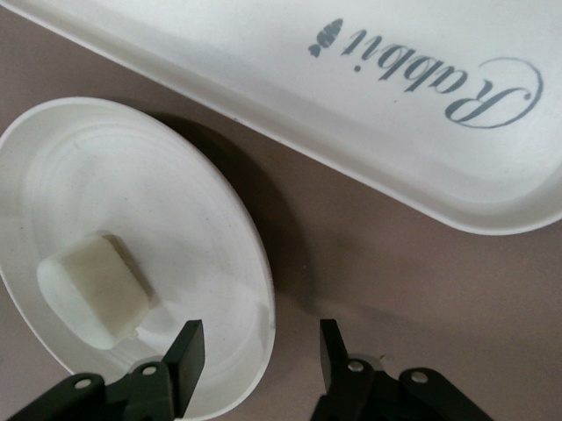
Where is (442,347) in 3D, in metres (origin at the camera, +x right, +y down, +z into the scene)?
(0.079, 0.067, 0.167)

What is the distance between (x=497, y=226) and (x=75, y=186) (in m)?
0.23

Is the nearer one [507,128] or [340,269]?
[507,128]

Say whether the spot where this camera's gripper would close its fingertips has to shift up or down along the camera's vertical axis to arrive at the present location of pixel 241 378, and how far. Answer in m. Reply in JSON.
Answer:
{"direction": "down", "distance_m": 0.035}

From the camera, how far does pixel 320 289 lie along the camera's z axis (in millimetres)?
180

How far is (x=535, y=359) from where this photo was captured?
0.502ft

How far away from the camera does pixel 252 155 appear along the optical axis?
0.558 feet

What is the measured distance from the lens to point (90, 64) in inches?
7.34

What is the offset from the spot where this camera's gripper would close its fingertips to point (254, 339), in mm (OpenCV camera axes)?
(-5, 12, 27)

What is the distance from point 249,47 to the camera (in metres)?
0.15

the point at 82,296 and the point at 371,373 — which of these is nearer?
the point at 371,373

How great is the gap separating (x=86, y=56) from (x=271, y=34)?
11.1cm

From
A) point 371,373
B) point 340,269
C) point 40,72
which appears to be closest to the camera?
point 371,373

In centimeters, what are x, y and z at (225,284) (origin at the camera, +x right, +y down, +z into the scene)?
(-3.3, 4.2, 19.5)

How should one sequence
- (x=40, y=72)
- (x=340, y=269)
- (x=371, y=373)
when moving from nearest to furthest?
(x=371, y=373) → (x=340, y=269) → (x=40, y=72)

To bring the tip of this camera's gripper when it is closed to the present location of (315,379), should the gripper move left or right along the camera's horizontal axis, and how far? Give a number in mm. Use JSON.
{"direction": "right", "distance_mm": 30}

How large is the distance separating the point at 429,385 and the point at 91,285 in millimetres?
184

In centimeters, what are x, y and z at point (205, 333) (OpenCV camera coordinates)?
(-4.8, 7.7, 21.3)

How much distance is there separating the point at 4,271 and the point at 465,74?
0.956ft

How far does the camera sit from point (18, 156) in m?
0.20

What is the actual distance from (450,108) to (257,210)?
0.10 m

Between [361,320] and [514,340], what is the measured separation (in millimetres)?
69

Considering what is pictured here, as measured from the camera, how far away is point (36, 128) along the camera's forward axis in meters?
0.18

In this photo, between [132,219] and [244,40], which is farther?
[132,219]

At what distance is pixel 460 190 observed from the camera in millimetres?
140

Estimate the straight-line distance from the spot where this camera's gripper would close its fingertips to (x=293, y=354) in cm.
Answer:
4.8

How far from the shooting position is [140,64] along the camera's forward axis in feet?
0.55
